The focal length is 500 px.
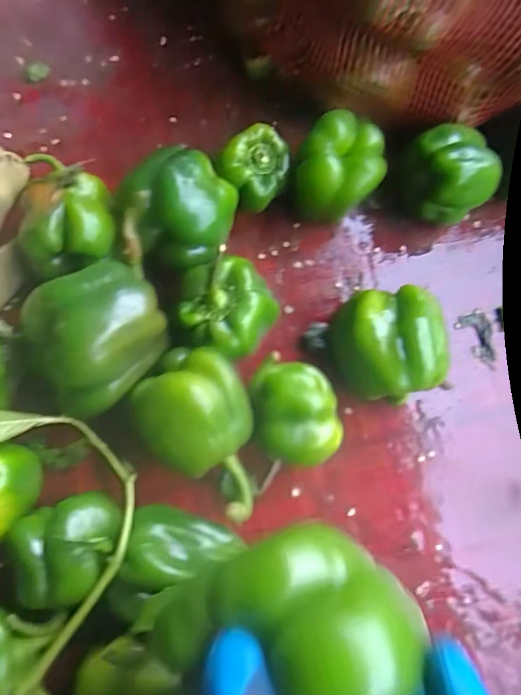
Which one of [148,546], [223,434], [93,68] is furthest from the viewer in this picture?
[93,68]

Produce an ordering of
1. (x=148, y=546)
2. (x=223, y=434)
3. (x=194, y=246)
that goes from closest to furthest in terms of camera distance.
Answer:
(x=148, y=546) → (x=223, y=434) → (x=194, y=246)

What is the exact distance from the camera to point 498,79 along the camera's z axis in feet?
1.37

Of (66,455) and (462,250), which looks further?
(462,250)

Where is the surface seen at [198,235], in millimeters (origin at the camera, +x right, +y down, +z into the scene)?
(-46, -83, 367)

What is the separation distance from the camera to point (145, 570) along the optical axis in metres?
0.30

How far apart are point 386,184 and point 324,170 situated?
0.291 ft

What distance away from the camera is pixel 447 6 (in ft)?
1.24

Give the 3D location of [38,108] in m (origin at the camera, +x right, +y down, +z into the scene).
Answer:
(-0.212, -0.228, 0.472)

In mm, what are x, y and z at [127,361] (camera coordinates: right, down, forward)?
(-93, 10, 346)

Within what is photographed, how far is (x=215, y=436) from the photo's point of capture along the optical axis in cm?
34.0

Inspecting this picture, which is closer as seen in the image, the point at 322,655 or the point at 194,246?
the point at 322,655

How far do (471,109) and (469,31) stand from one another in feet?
0.22

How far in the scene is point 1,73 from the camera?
488mm

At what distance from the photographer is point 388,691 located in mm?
152

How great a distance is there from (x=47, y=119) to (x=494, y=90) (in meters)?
0.41

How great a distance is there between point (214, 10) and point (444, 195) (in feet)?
0.91

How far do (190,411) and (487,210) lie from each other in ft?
1.23

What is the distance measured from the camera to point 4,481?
1.025 feet

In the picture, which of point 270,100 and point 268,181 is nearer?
point 268,181

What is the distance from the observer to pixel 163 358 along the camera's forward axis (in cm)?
37.7

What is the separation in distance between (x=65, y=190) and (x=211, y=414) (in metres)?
0.20

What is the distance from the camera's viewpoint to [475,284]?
47.4 cm
